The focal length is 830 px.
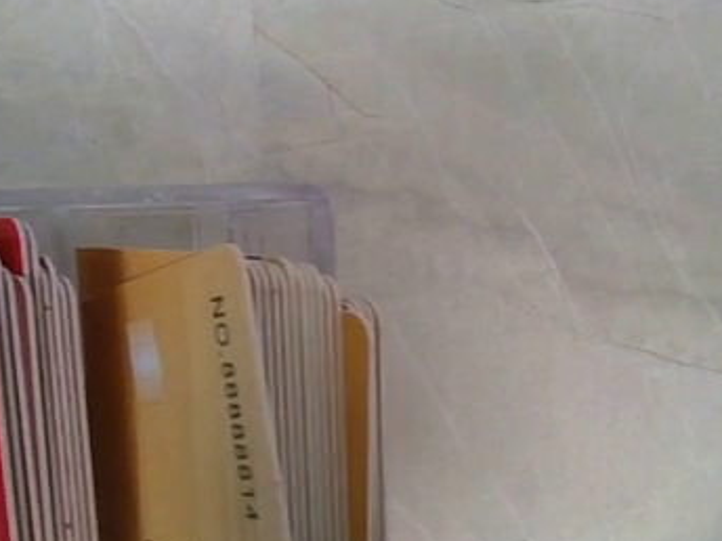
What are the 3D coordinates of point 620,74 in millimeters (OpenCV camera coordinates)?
(52, -39, 169)

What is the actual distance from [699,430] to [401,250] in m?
0.076

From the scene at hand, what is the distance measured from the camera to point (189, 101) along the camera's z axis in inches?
6.36

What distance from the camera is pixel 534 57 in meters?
0.167

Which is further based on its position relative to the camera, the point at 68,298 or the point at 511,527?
the point at 511,527

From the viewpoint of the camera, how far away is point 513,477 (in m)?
0.172

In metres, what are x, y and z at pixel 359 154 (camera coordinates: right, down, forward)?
(0.000, -0.022, 0.165)

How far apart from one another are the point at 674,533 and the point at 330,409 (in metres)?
0.119

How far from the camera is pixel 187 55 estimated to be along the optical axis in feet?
0.528

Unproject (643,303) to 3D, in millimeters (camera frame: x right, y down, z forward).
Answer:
(59, 7, 172)

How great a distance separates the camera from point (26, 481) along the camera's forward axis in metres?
0.099

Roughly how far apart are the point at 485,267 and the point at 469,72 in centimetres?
3.8

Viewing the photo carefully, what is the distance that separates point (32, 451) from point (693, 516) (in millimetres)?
141

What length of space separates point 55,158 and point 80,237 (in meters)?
0.016

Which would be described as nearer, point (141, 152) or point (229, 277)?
point (229, 277)

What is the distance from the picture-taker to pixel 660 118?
17.0cm

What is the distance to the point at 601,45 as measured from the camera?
168mm

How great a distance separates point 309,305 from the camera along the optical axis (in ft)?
0.304

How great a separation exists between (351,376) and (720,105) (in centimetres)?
11.6

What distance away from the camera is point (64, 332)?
10.1cm
